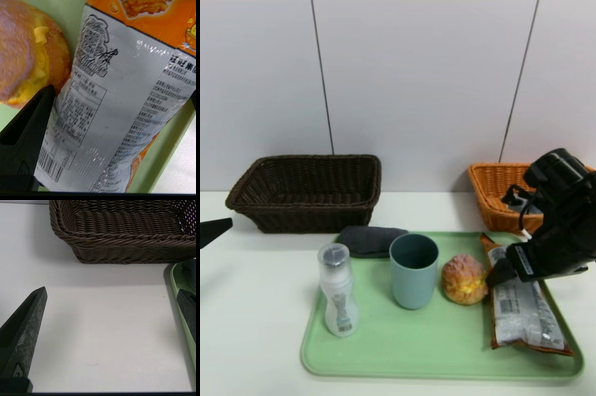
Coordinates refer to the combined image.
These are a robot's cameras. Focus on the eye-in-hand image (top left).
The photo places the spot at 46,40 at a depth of 11.4 cm.
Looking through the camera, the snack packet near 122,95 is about 8.9 cm away.
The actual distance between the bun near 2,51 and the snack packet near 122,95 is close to 7.3 cm.
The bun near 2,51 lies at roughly 10.3 cm from the camera.
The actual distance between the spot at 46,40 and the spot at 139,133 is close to 8.2 cm.
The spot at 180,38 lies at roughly 8.0 cm from the camera.
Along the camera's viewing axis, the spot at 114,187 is 12.0 cm out.
